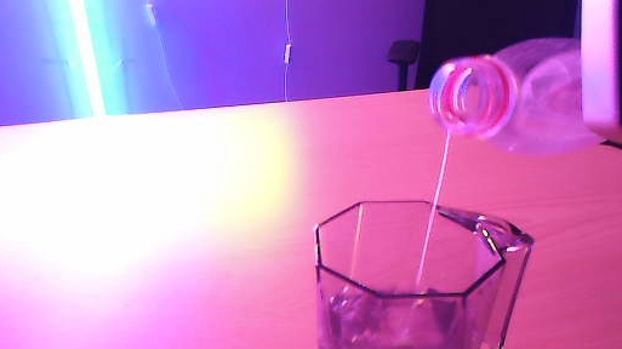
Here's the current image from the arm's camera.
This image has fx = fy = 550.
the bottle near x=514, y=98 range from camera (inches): 9.1
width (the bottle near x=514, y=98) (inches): 2.3
